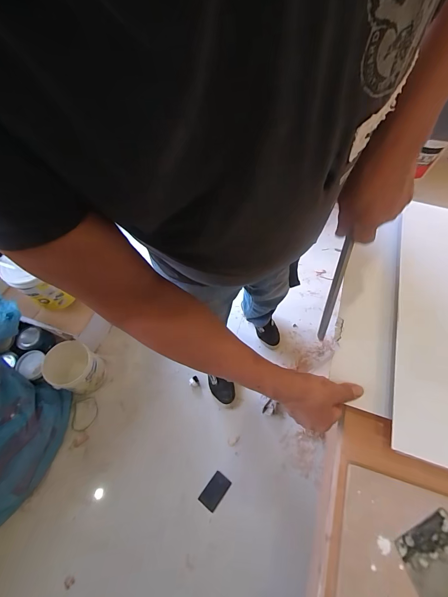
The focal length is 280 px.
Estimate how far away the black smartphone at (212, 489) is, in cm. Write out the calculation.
Edge pixels: (225, 476), (204, 506)
Physical size across the line of sight ≈ 13.8 cm
Apparent size = √((225 - 204)² + (506 - 476)²) = 37 px
Distance = focal length × physical size / apparent size = 280 × 13.8 / 37 = 104.4 cm
